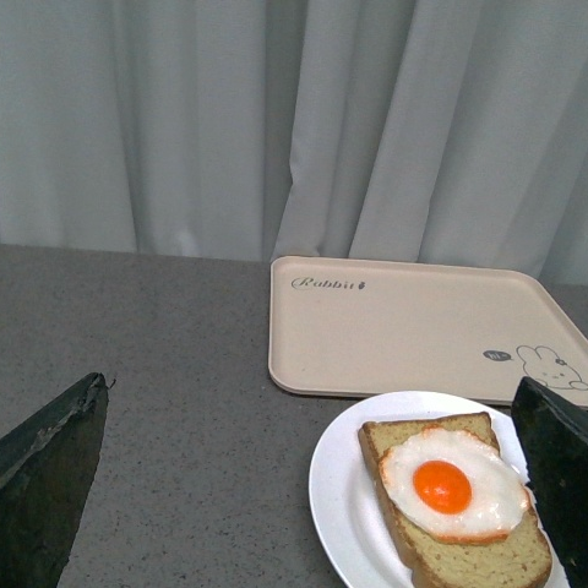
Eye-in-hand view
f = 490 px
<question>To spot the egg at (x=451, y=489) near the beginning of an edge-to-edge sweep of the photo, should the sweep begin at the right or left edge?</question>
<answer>right</answer>
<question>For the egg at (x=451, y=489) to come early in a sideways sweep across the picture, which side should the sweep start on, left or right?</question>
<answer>right</answer>
